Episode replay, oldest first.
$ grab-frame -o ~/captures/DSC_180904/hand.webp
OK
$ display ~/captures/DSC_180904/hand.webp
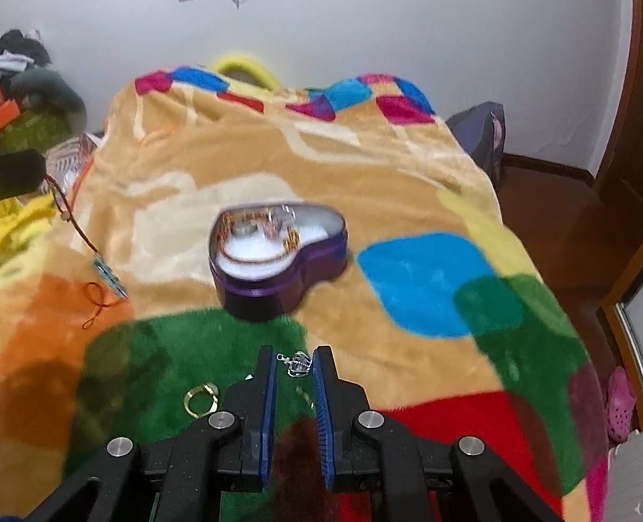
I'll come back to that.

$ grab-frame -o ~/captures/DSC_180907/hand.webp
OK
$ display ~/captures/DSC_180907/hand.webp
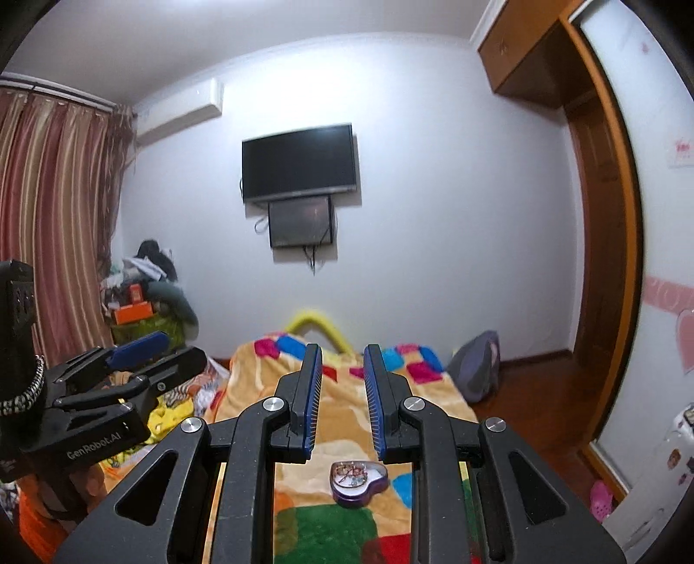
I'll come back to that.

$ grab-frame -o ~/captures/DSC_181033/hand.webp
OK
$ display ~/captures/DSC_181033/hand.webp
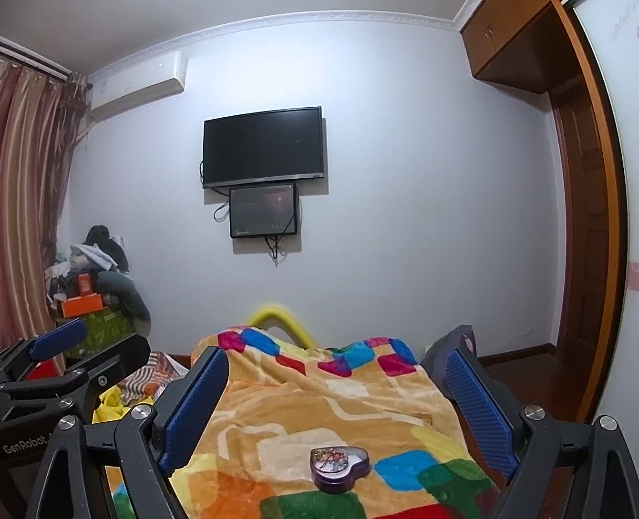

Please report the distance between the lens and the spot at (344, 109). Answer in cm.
160.9 cm
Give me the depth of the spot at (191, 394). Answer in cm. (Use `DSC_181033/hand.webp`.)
9.6 cm
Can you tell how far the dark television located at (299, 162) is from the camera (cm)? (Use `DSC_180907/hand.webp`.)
147.5 cm
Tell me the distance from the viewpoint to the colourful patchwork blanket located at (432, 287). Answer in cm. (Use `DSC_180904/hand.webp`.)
21.6 cm
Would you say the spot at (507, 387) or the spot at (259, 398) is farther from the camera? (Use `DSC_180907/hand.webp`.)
The spot at (507, 387)
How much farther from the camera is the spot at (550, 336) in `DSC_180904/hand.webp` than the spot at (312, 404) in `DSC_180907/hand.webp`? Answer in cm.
11.0 cm
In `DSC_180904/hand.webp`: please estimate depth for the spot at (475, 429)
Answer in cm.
13.6 cm
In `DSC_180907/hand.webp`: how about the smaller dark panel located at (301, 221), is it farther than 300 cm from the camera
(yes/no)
No
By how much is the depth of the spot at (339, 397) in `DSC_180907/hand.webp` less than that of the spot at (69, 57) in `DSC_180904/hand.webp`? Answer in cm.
32.7 cm
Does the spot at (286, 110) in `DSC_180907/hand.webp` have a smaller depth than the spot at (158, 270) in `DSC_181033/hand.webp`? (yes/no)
Yes
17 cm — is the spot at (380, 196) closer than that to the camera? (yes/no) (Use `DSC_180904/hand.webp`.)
No
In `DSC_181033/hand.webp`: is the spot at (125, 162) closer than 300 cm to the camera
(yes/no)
Yes
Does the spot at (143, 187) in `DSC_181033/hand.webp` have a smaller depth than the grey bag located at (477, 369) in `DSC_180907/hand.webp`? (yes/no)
No
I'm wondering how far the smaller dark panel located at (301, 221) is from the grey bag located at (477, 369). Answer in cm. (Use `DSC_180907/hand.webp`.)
134.6 cm
